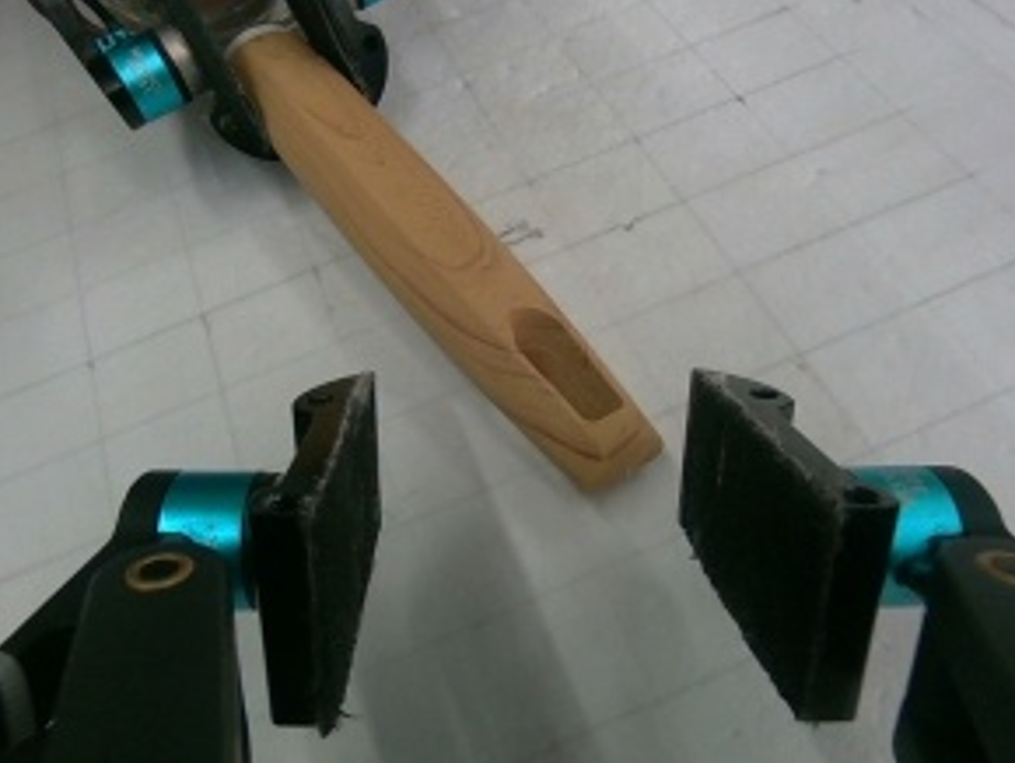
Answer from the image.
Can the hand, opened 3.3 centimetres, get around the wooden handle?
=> Yes.
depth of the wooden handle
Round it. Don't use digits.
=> Twelve centimetres.
